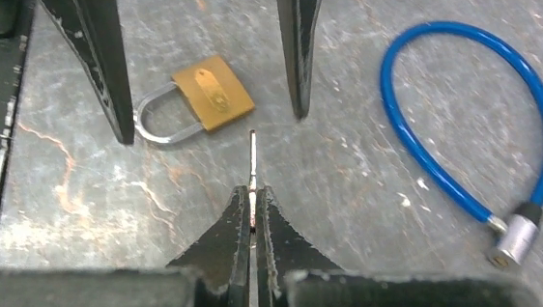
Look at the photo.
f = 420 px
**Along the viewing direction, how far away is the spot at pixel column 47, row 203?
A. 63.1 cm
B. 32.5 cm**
B

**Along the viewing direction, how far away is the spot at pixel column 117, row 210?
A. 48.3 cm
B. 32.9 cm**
B

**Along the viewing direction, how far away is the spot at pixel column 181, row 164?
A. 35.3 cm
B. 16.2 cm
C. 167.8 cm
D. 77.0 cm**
A

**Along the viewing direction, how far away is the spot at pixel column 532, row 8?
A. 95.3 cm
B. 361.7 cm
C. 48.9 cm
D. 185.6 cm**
C

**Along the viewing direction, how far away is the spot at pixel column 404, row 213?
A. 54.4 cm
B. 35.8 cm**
B

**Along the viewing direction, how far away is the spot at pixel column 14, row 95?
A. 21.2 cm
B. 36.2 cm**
B

